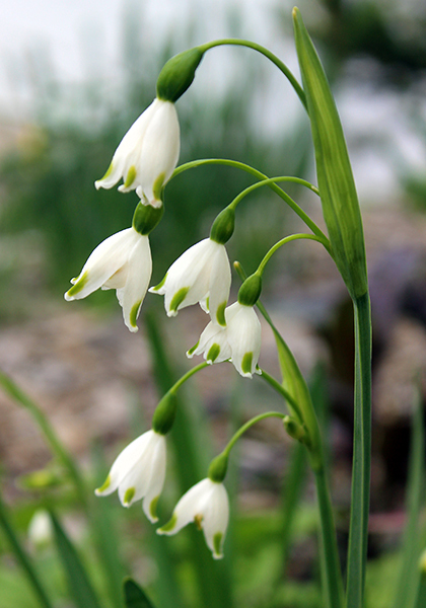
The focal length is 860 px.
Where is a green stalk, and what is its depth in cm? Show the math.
Location: (361, 451)
Opposite edges: (355, 606), (367, 293)
Size in the image = sqrt((367 - 355)^2 + (606 - 293)^2) = 313 px
Real size: about 5.8 cm
Depth = focal length * real size / size in the image = 860 * 5.8 / 313 = 15.9 cm
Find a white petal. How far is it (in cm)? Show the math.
Location: (158, 148)
Opposite edges: (149, 202), (169, 101)
Size in the image = sqrt((169 - 149)^2 + (202 - 101)^2) = 103 px
Real size: about 1.7 cm
Depth = focal length * real size / size in the image = 860 * 1.7 / 103 = 14.2 cm
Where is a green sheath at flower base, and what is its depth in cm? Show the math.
Location: (332, 168)
Opposite edges: (295, 8), (360, 296)
Size in the image = sqrt((360 - 295)^2 + (296 - 8)^2) = 295 px
Real size: about 5.1 cm
Depth = focal length * real size / size in the image = 860 * 5.1 / 295 = 14.9 cm
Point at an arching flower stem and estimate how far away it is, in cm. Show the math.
Location: (261, 178)
Opposite edges: (182, 164), (326, 237)
Size in the image = sqrt((326 - 182)^2 + (237 - 164)^2) = 161 px
Real size: about 2.9 cm
Depth = focal length * real size / size in the image = 860 * 2.9 / 161 = 15.5 cm
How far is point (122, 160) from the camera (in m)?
0.143
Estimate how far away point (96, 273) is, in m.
0.153
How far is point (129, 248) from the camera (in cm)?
15.3
